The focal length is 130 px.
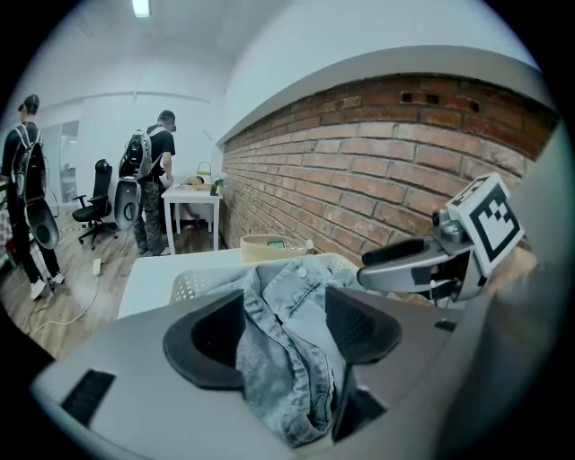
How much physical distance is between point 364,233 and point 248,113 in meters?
0.95

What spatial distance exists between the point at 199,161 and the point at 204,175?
0.78 metres

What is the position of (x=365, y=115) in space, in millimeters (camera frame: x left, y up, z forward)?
(-254, 360, 324)

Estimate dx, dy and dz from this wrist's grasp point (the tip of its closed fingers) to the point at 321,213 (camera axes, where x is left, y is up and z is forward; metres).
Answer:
(-0.124, 0.106, 0.390)

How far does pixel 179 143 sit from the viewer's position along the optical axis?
60.66 inches

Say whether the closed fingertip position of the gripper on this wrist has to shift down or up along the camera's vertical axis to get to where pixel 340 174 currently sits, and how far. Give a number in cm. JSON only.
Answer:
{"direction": "up", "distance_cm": 23.2}

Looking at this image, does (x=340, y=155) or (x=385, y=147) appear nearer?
(x=385, y=147)

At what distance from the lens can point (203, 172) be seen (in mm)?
1387

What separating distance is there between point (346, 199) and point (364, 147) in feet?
0.57

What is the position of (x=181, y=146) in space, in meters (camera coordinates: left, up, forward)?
(1.605, 1.230, 1.579)

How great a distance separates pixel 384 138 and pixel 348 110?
0.19m

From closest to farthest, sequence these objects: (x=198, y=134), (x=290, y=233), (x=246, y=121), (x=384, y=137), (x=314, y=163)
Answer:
(x=384, y=137) < (x=314, y=163) < (x=290, y=233) < (x=246, y=121) < (x=198, y=134)

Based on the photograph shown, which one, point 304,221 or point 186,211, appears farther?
point 186,211

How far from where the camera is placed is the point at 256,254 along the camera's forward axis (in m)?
0.41

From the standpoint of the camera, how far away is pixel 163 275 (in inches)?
11.62

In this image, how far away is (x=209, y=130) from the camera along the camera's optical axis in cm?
172.2

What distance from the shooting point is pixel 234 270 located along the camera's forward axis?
0.22 m

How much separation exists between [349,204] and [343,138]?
234 mm

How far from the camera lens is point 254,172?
96.8 cm

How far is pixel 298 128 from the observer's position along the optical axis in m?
0.57

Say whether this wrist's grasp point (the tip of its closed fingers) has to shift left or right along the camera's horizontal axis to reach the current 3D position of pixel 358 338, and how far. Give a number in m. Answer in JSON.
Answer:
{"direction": "right", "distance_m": 0.030}

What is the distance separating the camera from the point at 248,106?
2.342 ft

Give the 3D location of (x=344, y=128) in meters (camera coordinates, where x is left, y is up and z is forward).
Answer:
(-0.205, 0.346, 0.392)

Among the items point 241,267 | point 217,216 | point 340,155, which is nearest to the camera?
point 241,267

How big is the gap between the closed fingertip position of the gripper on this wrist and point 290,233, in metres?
0.54

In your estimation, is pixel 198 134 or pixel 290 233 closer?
pixel 290 233

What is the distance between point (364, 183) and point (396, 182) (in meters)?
0.09
